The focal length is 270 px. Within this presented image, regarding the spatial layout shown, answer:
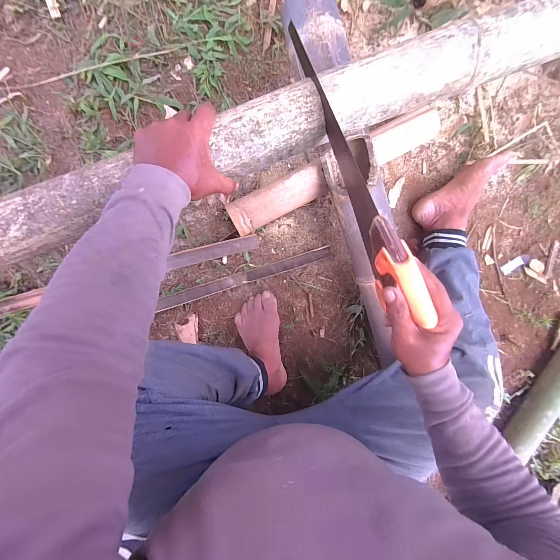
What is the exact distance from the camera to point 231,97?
0.583m

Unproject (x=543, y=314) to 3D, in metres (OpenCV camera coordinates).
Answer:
(0.680, 0.091, 0.663)

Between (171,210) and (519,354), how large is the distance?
0.872 m

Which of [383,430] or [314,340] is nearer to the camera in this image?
[383,430]

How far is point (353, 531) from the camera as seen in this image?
6.89 inches

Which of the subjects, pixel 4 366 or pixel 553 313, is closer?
pixel 4 366

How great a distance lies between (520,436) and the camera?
64.9cm

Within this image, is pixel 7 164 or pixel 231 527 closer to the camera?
pixel 231 527

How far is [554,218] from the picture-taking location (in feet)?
2.164

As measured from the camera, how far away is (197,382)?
412 mm

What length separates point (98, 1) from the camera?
21.83 inches

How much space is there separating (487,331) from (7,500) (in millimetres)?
630

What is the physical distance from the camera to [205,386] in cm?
42.3

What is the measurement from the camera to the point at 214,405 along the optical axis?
0.388 m

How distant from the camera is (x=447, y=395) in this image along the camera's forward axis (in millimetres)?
303

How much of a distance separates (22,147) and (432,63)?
74.5 cm

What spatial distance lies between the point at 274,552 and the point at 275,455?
12.6 centimetres

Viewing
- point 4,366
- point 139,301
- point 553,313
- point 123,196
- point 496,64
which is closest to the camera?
point 4,366

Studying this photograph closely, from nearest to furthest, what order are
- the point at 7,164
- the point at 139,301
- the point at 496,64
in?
1. the point at 139,301
2. the point at 496,64
3. the point at 7,164

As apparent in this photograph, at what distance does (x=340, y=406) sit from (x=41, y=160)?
2.439 feet

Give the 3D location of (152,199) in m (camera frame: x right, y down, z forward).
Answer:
(-0.140, -0.088, 0.300)

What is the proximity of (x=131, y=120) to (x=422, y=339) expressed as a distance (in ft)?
2.207

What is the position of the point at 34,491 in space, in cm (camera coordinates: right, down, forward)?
(-11.8, 10.3, 13.1)
